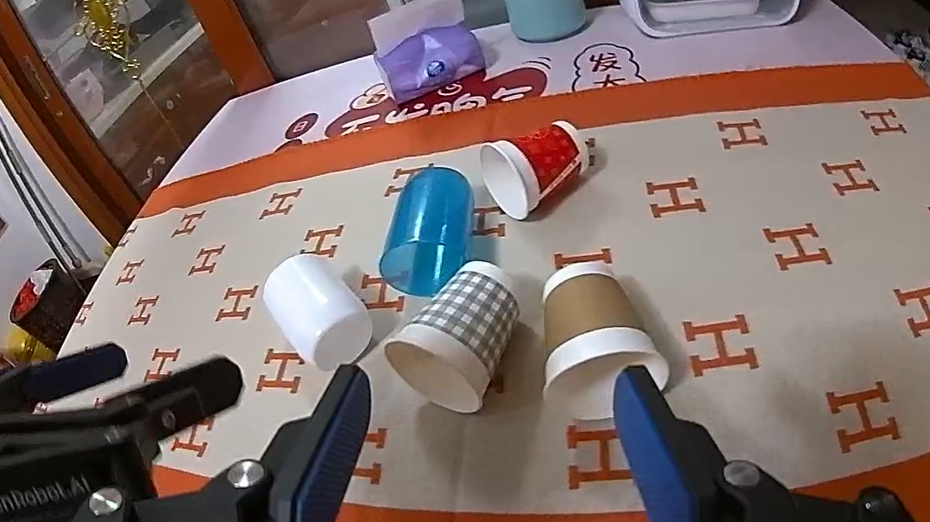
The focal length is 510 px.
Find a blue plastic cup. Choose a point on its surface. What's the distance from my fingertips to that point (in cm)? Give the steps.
Where the fingertips would meet: at (495, 381), depth ≈ 12.9 cm
Blue plastic cup: at (428, 231), depth ≈ 38.2 cm
Ahead = object depth - fingertip depth = 38.2 - 12.9 = 25.3 cm
Right of the fingertips ≈ -4.9 cm
Down from the fingertips ≈ -4.4 cm
Distance = √(ahead² + right² + down²) = √(25.3² + (-4.9)² + (-4.4)²) = 26.1 cm
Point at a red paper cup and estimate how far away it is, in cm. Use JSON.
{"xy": [534, 168], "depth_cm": 41.0}
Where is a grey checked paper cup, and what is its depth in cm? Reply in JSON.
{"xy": [457, 338], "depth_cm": 30.2}
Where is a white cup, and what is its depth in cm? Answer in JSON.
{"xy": [317, 308], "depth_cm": 36.2}
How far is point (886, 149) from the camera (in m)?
0.379
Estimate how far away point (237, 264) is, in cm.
51.7
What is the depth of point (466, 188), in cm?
43.2
